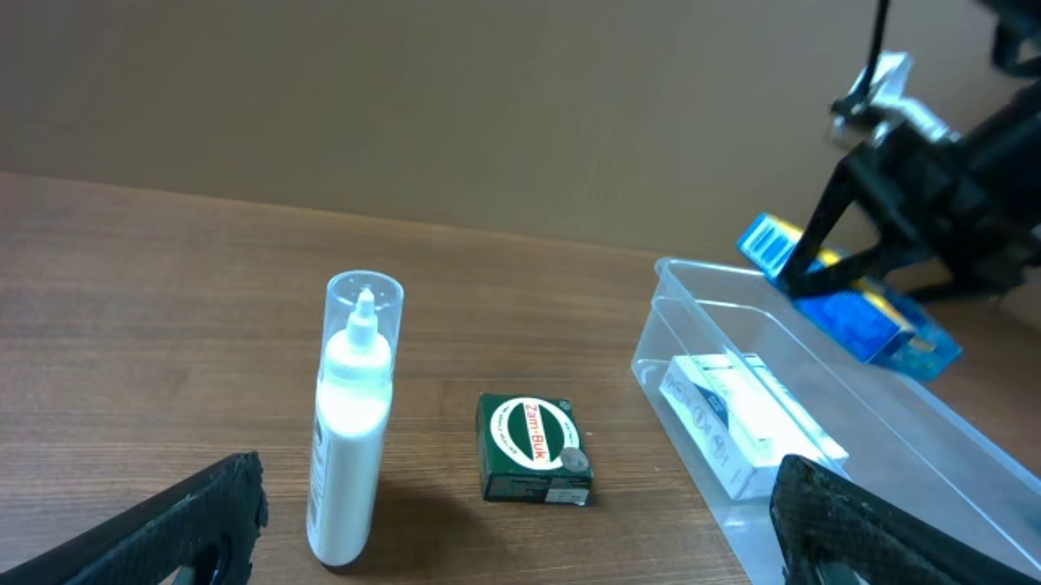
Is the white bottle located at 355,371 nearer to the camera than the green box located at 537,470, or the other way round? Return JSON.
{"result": "white bottle"}
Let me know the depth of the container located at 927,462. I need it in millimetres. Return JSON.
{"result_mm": 319}
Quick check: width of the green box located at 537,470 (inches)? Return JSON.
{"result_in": 2.5}
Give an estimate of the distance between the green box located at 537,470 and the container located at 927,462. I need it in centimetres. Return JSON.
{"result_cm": 24.0}
